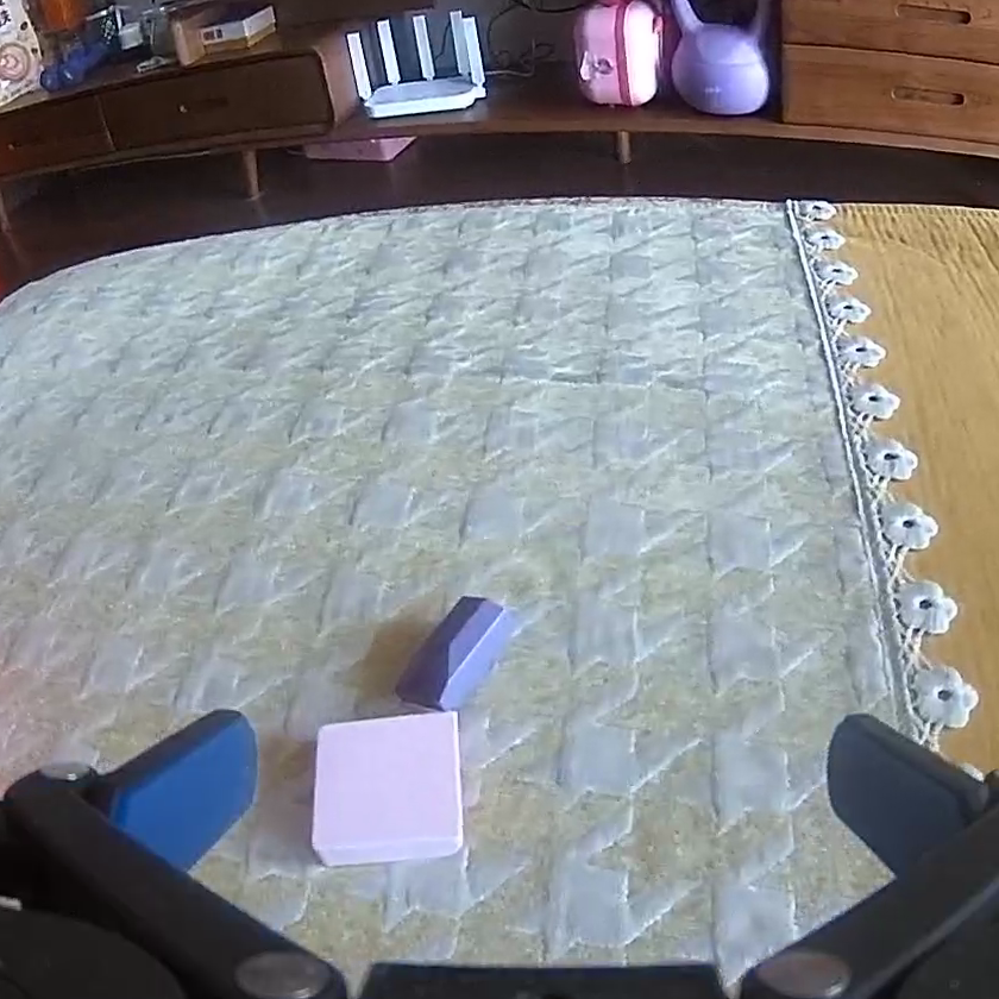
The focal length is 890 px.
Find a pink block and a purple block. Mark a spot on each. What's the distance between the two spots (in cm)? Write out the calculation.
Pink block: pixel (389, 773), depth ≈ 23.4 cm
Purple block: pixel (462, 649), depth ≈ 25.7 cm
Gap across the image ≈ 3.6 cm
Depth gap = 25.7 - 23.4 = 2.3 cm
Straight-line distance = √(gap across the image² + depth gap²) = √(3.6² + 2.3²) = 4.3 cm
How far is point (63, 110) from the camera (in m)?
1.643
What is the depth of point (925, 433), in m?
0.327
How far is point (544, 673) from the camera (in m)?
0.269
